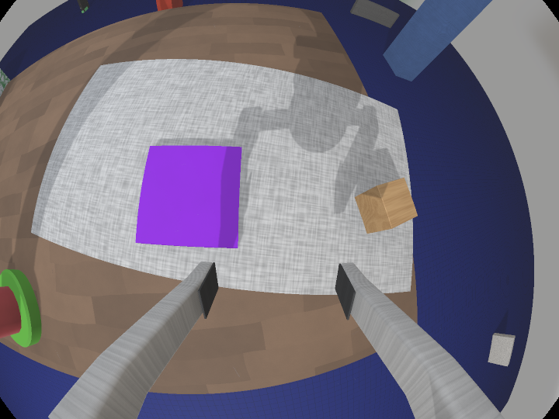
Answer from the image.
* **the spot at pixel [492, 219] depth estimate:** 119.8cm
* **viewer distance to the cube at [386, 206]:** 15.1cm
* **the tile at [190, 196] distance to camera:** 15.0cm
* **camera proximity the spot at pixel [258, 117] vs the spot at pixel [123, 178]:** the spot at pixel [123, 178]
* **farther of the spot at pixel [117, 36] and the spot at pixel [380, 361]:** the spot at pixel [380, 361]
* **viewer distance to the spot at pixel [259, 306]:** 15.1cm
